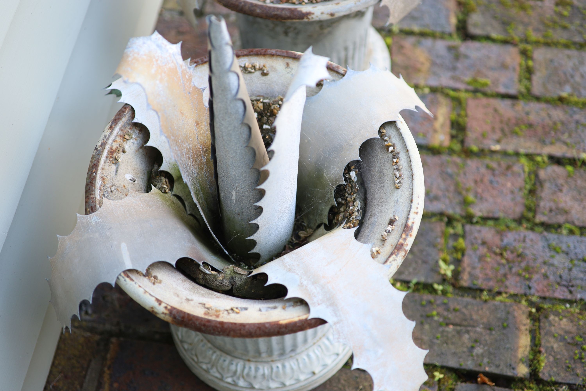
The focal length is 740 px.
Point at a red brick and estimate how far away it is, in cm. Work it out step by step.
Location: (456, 64)
Endpoints: (391, 56), (518, 70)
Size in pixels = sqrt((518 - 391)^2 + (70 - 56)^2) = 128 px
Actual size: about 22.0 cm
Depth = focal length * actual size / size in pixels = 740 * 22.0 / 128 = 127.2 cm
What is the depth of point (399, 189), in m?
0.751
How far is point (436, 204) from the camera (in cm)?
113.0
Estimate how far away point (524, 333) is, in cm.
101.7
